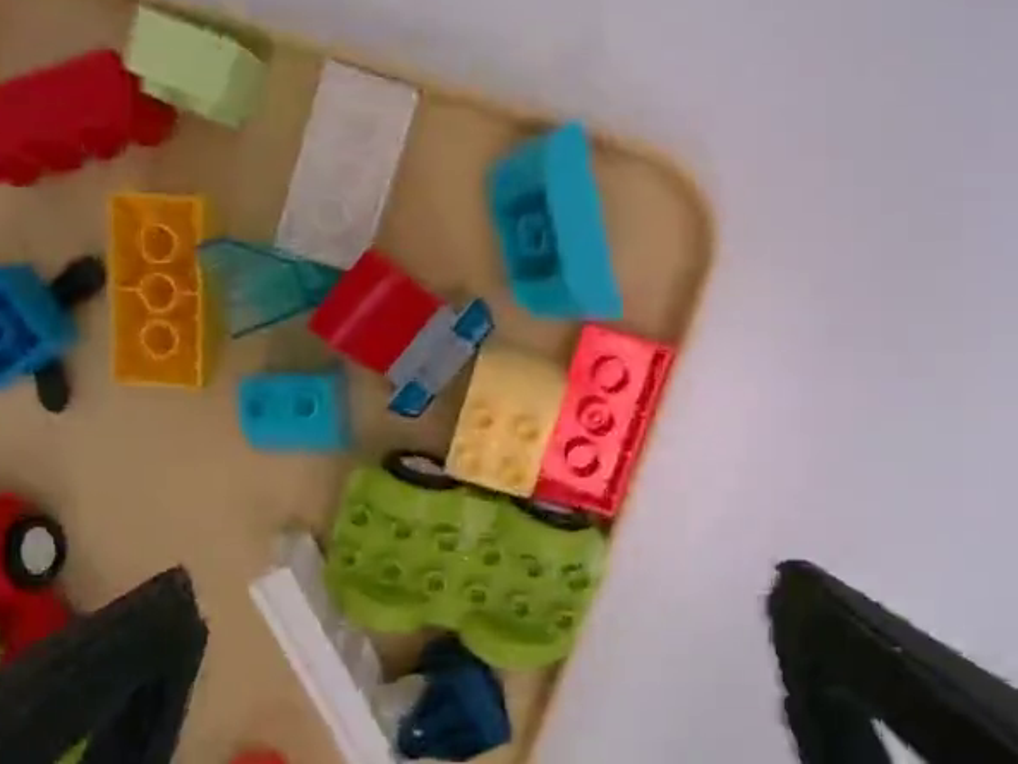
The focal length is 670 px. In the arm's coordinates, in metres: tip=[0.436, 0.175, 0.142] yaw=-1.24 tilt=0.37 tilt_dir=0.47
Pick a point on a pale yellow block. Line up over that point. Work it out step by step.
Pale yellow block: pixel (507, 423)
Where the gripper would land: (507, 418)
Error right in the picture ~ 0.000 m
Error up in the picture ~ -0.002 m
Picture right, in the arm's axes = (cos(yaw), sin(yaw)) = (cos(-1.24), sin(-1.24)) = (0.325, -0.946)
Picture up, in the arm's axes = (-sin(yaw), cos(yaw)) = (0.946, 0.325)
Move = error right * picture right + error up * picture up = 0.000 * (0.325, -0.946) + (-0.002) * (0.946, 0.325) = (-0.002, -0.001) m
Goal = tip + move = (0.436, 0.175) + (-0.002, -0.001) = (0.434, 0.174) m
Length of the move = sqrt((-0.002)**2 + (-0.001)**2) = 0.002 m
Lined up to begin with (within 0.02 m)? 0.002 < 0.02, so yes
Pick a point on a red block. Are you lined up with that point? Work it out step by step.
Red block: pixel (605, 419)
Where the gripper would land: (507, 418)
Error right in the picture ~ 0.035 m
Error up in the picture ~ -0.003 m
Picture right, in the arm's axes = (cos(yaw), sin(yaw)) = (cos(-1.24), sin(-1.24)) = (0.325, -0.946)
Picture up, in the arm's axes = (-sin(yaw), cos(yaw)) = (0.946, 0.325)
Move = error right * picture right + error up * picture up = 0.035 * (0.325, -0.946) + (-0.003) * (0.946, 0.325) = (0.009, -0.034) m
Goal = tip + move = (0.436, 0.175) + (0.009, -0.034) = (0.445, 0.141) m
Length of the move = sqrt(0.009**2 + (-0.034)**2) = 0.035 m
Lined up (within 0.02 m)? 0.035 >= 0.02, so no
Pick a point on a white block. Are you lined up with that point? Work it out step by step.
White block: pixel (345, 165)
Where the gripper would land: (507, 418)
Error right in the picture ~ -0.055 m
Error up in the picture ~ 0.087 m
Picture right, in the arm's axes = (cos(yaw), sin(yaw)) = (cos(-1.24), sin(-1.24)) = (0.325, -0.946)
Picture up, in the arm's axes = (-sin(yaw), cos(yaw)) = (0.946, 0.325)
Move = error right * picture right + error up * picture up = -0.055 * (0.325, -0.946) + 0.087 * (0.946, 0.325) = (0.064, 0.080) m
Goal = tip + move = (0.436, 0.175) + (0.064, 0.080) = (0.500, 0.255) m
Length of the move = sqrt(0.064**2 + 0.080**2) = 0.102 m
Lined up (within 0.02 m)? 0.102 >= 0.02, so no
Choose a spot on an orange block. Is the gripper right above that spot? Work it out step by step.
Orange block: pixel (157, 292)
Where the gripper would land: (507, 418)
Error right in the picture ~ -0.121 m
Error up in the picture ~ 0.045 m
Picture right, in the arm's axes = (cos(yaw), sin(yaw)) = (cos(-1.24), sin(-1.24)) = (0.325, -0.946)
Picture up, in the arm's axes = (-sin(yaw), cos(yaw)) = (0.946, 0.325)
Move = error right * picture right + error up * picture up = -0.121 * (0.325, -0.946) + 0.045 * (0.946, 0.325) = (0.003, 0.129) m
Goal = tip + move = (0.436, 0.175) + (0.003, 0.129) = (0.439, 0.304) m
Length of the move = sqrt(0.003**2 + 0.129**2) = 0.129 m
Lined up (within 0.02 m)? 0.129 >= 0.02, so no
